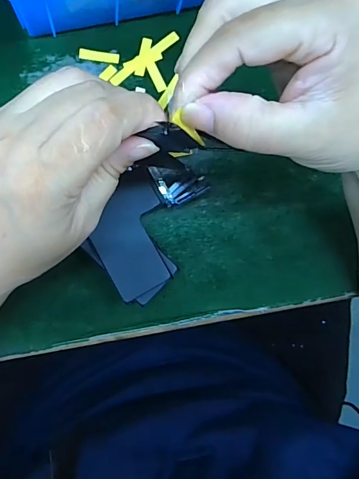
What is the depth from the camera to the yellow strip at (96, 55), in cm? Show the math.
Opposite edges: (78, 53), (119, 59)
Actual size across the line of sight ≈ 3.1 cm
Apparent size = √((119 - 78)² + (59 - 53)²) = 41 px
Focal length ≈ 390 px
Depth = focal length · actual size / apparent size = 390 · 3.1 / 41 = 29.5 cm
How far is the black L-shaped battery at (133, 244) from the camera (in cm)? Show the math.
Opposite edges: (142, 166), (142, 305)
Actual size across the line of sight ≈ 9.3 cm
Apparent size = 305 - 166 = 139 px
Depth = focal length · actual size / apparent size = 390 · 9.3 / 139 = 26.1 cm
